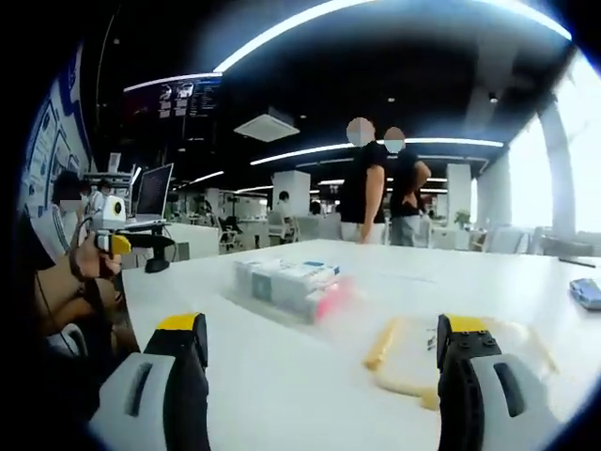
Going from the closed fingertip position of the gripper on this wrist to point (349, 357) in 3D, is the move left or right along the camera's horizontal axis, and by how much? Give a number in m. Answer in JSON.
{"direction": "right", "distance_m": 0.027}

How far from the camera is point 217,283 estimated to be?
1.651 ft

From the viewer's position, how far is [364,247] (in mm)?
804

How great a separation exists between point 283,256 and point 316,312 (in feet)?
1.592

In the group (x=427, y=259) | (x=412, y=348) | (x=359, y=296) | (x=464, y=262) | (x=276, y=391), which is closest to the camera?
(x=276, y=391)

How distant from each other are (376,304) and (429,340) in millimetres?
137

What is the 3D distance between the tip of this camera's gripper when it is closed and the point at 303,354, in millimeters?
146

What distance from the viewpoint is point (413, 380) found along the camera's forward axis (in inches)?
5.79

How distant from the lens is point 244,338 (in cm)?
25.7

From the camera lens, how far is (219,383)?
0.156m

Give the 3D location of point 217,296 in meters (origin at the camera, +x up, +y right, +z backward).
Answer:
(-0.163, -0.245, -0.414)

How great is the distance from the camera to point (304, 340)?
0.824 feet

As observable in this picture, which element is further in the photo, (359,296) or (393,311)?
(359,296)

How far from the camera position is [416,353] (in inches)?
7.41

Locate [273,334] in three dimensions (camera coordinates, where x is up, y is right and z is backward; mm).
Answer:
(-163, -69, -268)

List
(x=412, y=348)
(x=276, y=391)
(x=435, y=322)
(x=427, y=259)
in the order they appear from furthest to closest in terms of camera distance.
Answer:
(x=427, y=259) → (x=435, y=322) → (x=412, y=348) → (x=276, y=391)

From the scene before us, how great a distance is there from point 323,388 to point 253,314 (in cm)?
21.7

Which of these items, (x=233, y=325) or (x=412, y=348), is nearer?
(x=412, y=348)

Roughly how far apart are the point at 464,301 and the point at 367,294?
0.647ft

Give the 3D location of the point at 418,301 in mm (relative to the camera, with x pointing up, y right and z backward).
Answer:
(-134, 184, -318)

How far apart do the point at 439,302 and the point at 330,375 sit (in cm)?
23.9

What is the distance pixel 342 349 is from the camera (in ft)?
0.742

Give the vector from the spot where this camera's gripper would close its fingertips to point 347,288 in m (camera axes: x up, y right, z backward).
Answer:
(-0.078, 0.053, -0.296)

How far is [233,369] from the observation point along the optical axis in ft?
0.609

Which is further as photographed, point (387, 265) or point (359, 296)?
point (387, 265)

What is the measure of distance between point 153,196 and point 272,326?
2.367 feet
